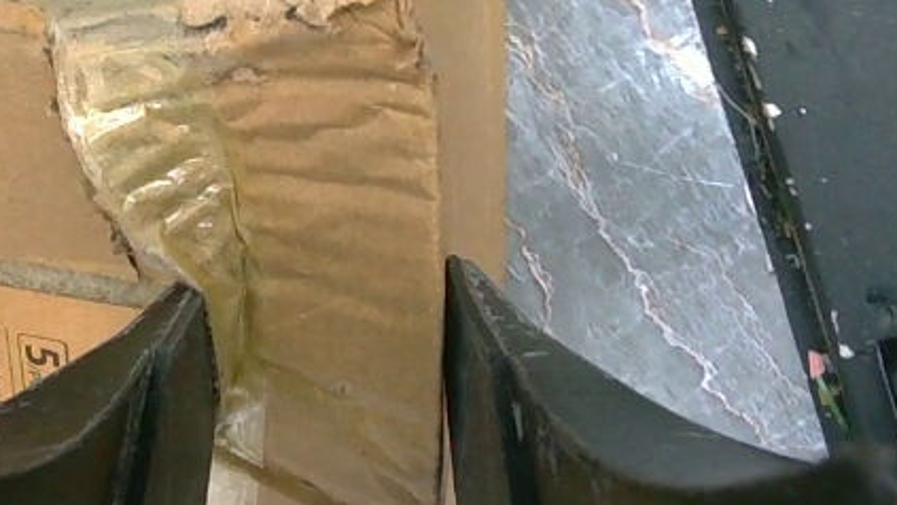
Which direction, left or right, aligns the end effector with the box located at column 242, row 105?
left

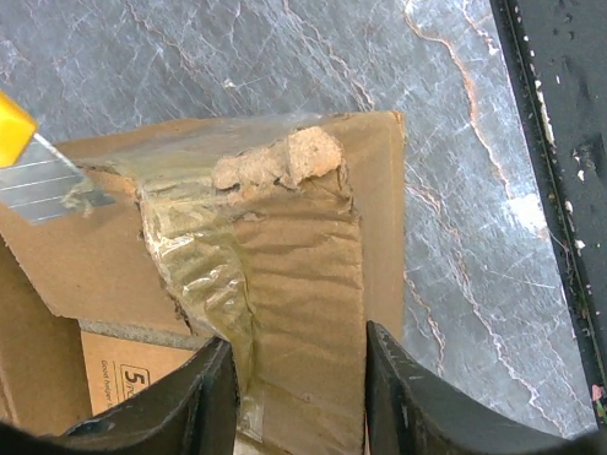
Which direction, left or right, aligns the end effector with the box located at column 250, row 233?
left

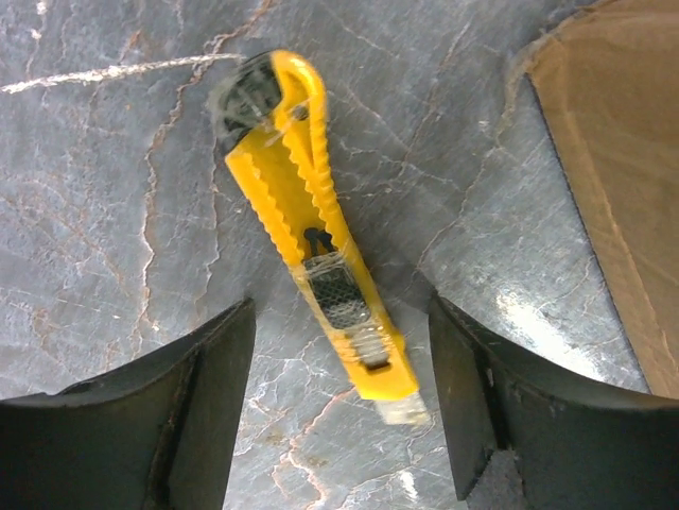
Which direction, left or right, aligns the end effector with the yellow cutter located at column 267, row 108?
left

